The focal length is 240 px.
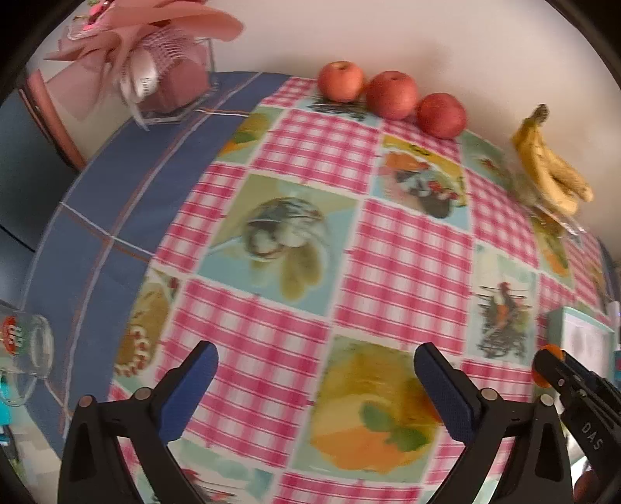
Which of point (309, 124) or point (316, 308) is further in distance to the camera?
point (309, 124)

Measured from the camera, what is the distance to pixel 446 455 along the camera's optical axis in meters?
0.141

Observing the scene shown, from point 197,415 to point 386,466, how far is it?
0.157 metres

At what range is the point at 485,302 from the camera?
0.193 meters

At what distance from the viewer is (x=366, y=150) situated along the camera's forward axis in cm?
24.2

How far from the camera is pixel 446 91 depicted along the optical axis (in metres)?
0.263

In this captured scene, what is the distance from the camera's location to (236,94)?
28.9 cm

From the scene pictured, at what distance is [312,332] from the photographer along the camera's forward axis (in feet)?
0.578

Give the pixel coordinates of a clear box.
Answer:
(163, 81)

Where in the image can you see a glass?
(27,349)

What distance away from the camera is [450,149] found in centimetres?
27.1

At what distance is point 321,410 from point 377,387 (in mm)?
46

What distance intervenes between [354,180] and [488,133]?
0.323 meters

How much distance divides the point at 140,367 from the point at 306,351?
0.146m

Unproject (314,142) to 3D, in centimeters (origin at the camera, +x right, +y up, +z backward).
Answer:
(0.0, 14.9, -24.2)

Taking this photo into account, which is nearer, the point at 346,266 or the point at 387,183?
the point at 346,266

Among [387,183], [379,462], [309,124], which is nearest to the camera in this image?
[379,462]

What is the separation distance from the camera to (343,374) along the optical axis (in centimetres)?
16.6

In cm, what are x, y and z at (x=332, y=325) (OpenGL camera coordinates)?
(1.3, -4.0, -17.9)
